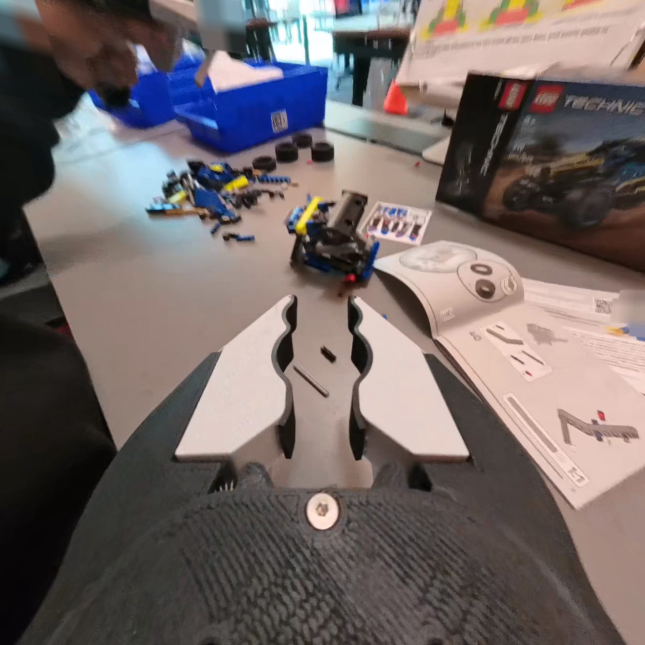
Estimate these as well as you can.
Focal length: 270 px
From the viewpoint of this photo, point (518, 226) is 0.33 metres away.
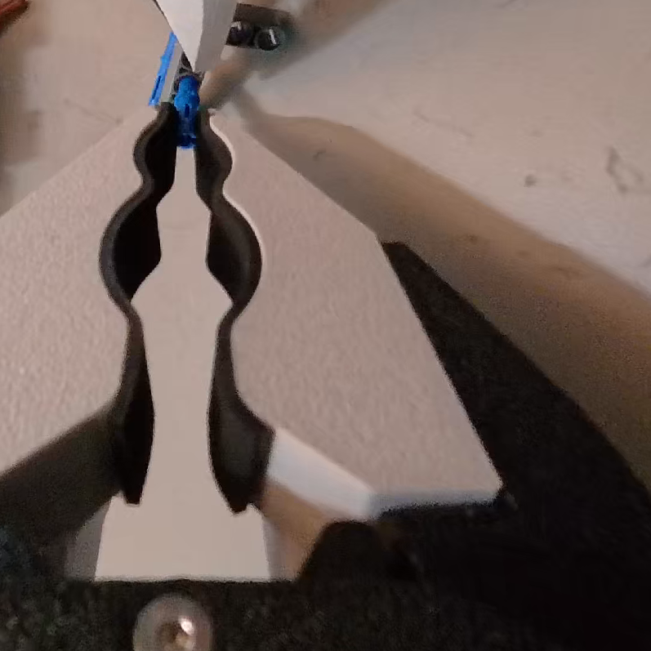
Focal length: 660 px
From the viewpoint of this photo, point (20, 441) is 0.07 metres away.
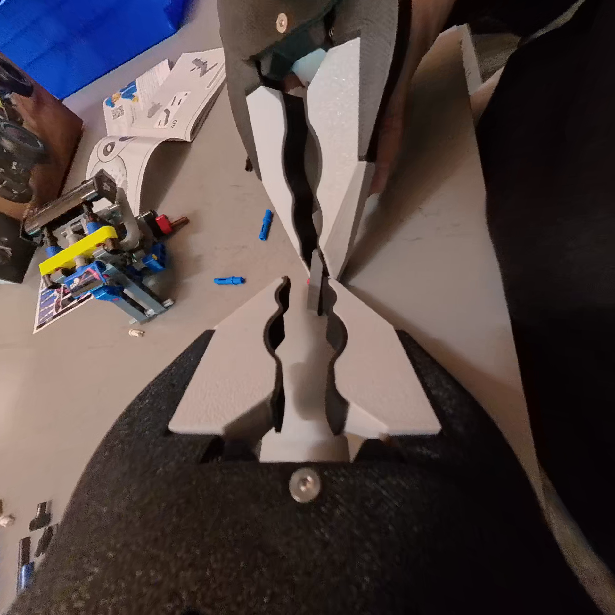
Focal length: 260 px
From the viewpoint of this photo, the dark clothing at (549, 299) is 0.11 metres away.
